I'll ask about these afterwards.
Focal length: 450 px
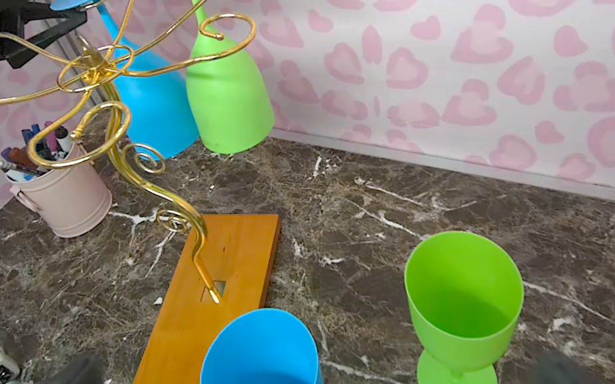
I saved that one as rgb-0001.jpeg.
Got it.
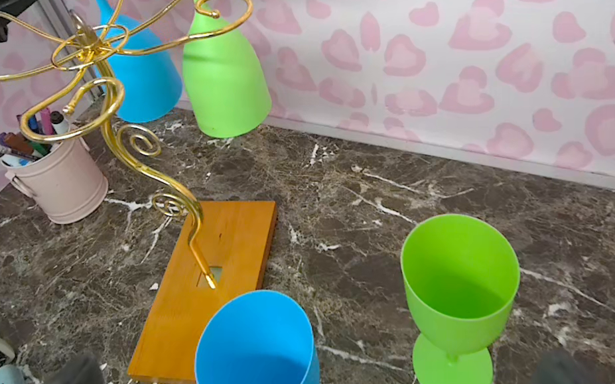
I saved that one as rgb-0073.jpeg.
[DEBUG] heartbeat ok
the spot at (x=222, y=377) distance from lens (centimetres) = 35.9
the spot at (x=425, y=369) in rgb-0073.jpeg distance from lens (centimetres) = 46.1
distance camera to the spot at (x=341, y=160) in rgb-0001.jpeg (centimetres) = 67.0
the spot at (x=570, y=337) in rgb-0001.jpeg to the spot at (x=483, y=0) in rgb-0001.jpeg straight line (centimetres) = 33.8
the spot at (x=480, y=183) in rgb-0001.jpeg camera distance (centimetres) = 59.7
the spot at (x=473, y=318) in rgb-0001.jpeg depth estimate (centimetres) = 40.6
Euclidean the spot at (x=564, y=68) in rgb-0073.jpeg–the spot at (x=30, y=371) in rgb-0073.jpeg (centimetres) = 69.0
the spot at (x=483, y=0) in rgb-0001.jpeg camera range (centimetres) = 47.3
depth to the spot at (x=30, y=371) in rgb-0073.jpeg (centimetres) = 54.0
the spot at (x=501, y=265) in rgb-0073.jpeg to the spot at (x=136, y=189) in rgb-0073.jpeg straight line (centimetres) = 53.4
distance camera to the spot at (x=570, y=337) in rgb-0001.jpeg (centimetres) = 46.4
